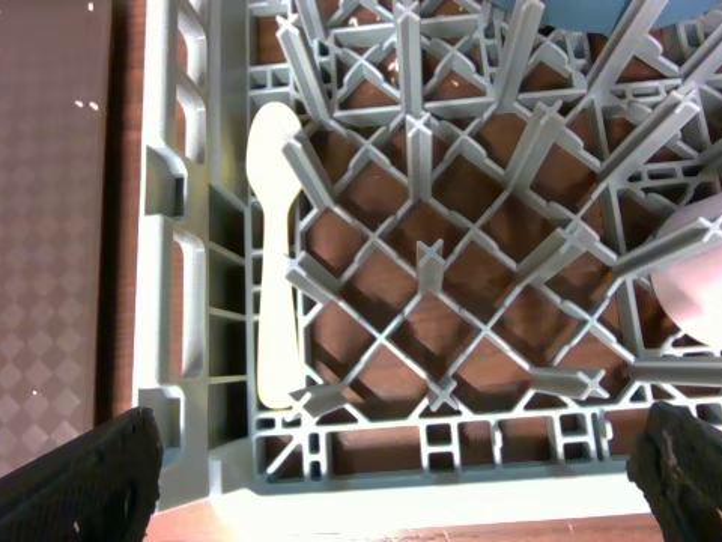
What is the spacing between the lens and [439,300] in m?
0.270

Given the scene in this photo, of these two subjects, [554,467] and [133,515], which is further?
[554,467]

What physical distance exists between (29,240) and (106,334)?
8.0 cm

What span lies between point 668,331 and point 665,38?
0.567 ft

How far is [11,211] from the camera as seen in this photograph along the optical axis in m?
0.315

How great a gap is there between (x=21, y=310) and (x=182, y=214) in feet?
0.526

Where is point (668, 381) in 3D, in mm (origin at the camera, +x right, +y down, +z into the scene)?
(146, 53, 222)

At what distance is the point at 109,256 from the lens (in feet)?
0.995

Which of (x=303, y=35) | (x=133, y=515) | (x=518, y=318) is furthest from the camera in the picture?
(x=518, y=318)

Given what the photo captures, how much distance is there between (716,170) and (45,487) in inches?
12.16

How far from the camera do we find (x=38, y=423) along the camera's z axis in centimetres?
28.7

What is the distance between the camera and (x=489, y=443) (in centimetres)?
25.2

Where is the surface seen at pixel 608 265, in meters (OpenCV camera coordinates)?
(0.138, -0.003, 0.264)

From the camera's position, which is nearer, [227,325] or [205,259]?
[205,259]

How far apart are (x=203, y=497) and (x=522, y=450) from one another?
0.155 meters

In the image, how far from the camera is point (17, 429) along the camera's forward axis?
0.944 ft

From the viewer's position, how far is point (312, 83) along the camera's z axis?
0.249m

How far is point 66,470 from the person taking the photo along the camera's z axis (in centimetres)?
7.2

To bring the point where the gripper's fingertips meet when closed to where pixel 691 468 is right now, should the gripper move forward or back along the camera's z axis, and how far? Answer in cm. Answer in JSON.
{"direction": "back", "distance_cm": 2.0}

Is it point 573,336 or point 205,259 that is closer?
point 205,259

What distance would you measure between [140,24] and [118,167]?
10.1 cm

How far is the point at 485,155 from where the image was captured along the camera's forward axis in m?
0.264

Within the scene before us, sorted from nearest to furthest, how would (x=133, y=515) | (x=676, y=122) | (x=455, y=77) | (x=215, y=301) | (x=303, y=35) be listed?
1. (x=133, y=515)
2. (x=676, y=122)
3. (x=303, y=35)
4. (x=215, y=301)
5. (x=455, y=77)

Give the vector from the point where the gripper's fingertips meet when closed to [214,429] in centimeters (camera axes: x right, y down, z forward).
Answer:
(-7.2, 3.8, 13.1)

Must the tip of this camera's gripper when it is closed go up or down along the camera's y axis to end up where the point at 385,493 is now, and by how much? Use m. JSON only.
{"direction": "down", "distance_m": 0.071}

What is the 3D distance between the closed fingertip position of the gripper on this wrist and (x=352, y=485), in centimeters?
16.2

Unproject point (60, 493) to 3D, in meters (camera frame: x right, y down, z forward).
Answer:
(-0.041, 0.031, 0.069)
